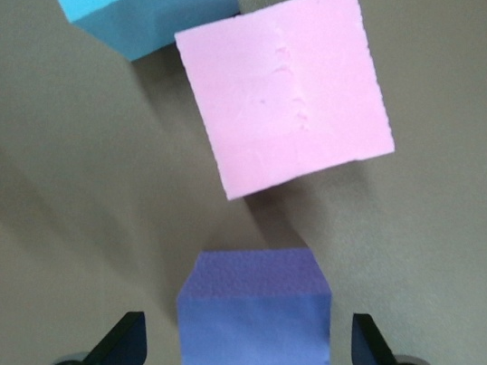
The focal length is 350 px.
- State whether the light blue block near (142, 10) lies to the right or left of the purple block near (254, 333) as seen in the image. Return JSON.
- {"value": "left"}
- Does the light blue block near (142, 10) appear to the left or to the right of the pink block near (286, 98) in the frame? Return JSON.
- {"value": "left"}
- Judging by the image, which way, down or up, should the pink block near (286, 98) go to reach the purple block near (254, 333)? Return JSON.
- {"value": "down"}
